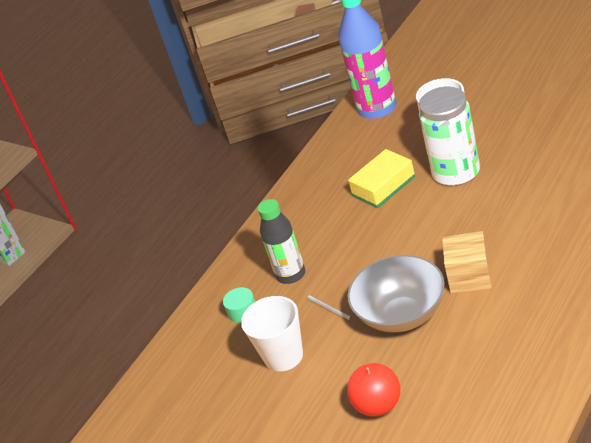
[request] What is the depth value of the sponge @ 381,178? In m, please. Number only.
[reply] 1.8
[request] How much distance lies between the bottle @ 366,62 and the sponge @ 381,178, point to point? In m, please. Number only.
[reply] 0.2
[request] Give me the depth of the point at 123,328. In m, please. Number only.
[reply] 3.0
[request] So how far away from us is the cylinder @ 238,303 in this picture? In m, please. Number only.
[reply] 1.7
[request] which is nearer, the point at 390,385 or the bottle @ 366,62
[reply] point at 390,385
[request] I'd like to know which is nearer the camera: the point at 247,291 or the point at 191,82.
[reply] point at 247,291
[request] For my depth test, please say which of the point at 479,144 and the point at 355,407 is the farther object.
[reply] point at 479,144
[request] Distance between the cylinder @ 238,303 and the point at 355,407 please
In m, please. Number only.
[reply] 0.3
